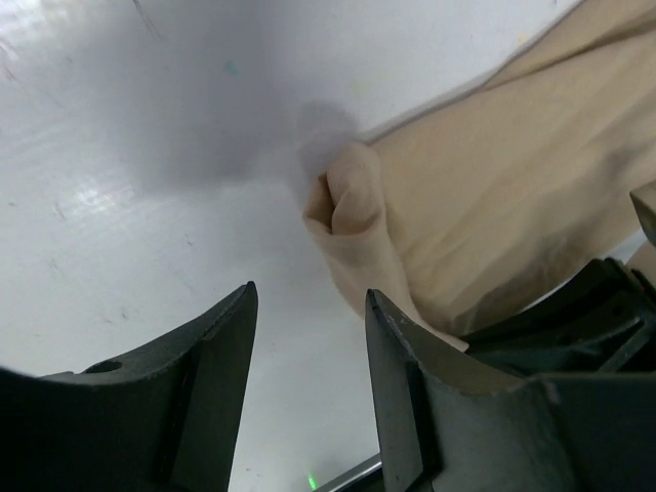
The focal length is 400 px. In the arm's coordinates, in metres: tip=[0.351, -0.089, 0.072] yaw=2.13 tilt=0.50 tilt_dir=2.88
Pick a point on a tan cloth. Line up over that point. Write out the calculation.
Tan cloth: pixel (479, 205)
Going straight down, the gripper lands at: (267, 221)
Error right in the picture ≈ 0.134 m
Error up in the picture ≈ -0.013 m (measured parallel to the ground, though from here the point appears above the landing spot)
Picture right, in the arm's axes = (cos(yaw), sin(yaw)) = (cos(2.13), sin(2.13)) = (-0.531, 0.848)
Picture up, in the arm's axes = (-sin(yaw), cos(yaw)) = (-0.848, -0.531)
Move = error right · picture right + error up · picture up = 0.134 · (-0.531, 0.848) + (-0.013) · (-0.848, -0.531) = (-0.060, 0.121) m
Goal = tip + move = (0.351, -0.089) + (-0.060, 0.121) = (0.291, 0.032) m
Distance to move = √((-0.060)² + 0.121²) = 0.135 m
Lined up before the move (within 0.02 m)? 0.135 ≥ 0.02, so no
